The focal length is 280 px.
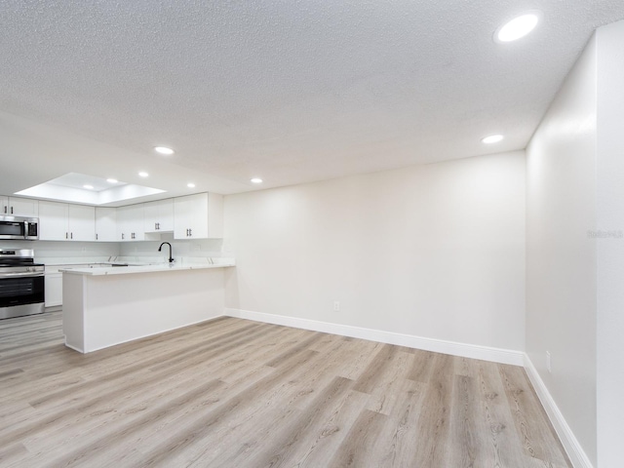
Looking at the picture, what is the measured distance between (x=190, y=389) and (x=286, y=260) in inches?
88.0

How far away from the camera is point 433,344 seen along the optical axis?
3.15 metres

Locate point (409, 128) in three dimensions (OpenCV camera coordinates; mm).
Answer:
(803, -876, 2281)

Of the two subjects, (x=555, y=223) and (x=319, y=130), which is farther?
(x=319, y=130)

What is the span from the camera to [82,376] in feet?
8.34

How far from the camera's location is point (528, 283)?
2.62m

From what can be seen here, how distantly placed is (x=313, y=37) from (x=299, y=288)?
3.34 meters

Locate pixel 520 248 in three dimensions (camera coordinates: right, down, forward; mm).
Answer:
(2096, 142, 2773)

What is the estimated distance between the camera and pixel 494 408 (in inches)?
80.9

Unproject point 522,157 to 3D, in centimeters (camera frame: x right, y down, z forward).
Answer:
(212, -77, 278)

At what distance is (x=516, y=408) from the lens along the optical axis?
205cm

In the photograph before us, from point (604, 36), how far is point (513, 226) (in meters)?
1.91

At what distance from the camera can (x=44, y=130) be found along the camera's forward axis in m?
2.29

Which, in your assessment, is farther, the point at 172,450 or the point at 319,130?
the point at 319,130

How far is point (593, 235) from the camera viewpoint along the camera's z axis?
51.0 inches

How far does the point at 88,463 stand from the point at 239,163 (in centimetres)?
270

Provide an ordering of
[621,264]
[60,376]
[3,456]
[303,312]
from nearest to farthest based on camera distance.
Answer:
[621,264], [3,456], [60,376], [303,312]

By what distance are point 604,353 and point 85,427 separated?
296 cm

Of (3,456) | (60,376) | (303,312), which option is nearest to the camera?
(3,456)

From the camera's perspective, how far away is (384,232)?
348 cm

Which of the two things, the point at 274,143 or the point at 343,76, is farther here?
the point at 274,143

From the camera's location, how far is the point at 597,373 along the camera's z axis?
4.07ft

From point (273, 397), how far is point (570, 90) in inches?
112
